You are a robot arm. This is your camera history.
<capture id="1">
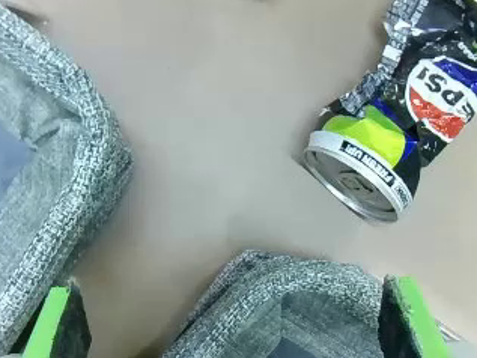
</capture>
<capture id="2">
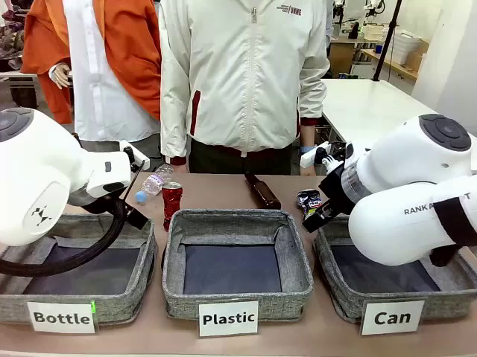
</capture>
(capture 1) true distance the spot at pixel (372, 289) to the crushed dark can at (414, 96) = 101mm.
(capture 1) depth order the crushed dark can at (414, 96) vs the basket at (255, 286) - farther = The crushed dark can.
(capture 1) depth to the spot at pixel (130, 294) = 252mm.
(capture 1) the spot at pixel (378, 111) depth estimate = 237mm.
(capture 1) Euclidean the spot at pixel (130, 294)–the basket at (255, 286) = 92mm.
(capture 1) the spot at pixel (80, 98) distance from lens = 157mm.
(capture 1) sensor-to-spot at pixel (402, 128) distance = 234mm.
